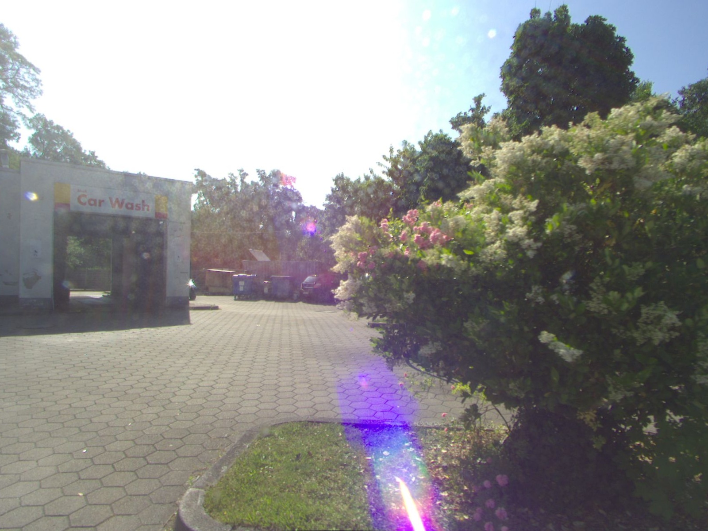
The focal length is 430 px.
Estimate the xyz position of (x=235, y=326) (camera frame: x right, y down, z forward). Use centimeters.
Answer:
(-274, 136, 988)

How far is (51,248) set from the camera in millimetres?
13210

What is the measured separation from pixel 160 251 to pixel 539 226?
18.2 metres

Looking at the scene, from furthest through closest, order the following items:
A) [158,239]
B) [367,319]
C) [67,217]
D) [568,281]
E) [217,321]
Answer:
[158,239] → [67,217] → [367,319] → [217,321] → [568,281]

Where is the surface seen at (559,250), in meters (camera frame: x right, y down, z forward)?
(1.00, -0.07, 2.18)

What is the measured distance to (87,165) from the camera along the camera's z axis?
45.5ft

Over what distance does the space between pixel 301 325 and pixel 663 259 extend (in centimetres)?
911

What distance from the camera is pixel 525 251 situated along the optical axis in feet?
7.44

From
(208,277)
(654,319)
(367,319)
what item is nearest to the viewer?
(654,319)

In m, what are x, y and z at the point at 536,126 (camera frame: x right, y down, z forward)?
(0.95, -0.70, 2.35)

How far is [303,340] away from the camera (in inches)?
333

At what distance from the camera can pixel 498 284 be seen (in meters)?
2.34

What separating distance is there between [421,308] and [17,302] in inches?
558

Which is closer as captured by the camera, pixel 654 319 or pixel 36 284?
pixel 654 319

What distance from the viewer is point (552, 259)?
221 cm

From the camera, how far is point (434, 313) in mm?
2572

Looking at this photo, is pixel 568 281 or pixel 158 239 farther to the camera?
pixel 158 239

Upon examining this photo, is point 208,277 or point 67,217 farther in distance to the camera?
point 208,277

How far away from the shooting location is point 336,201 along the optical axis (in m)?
26.4

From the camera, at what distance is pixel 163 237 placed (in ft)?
57.8

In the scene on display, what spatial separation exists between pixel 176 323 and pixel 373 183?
1642 cm

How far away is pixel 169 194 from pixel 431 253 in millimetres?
14973

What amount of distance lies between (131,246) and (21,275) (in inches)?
391
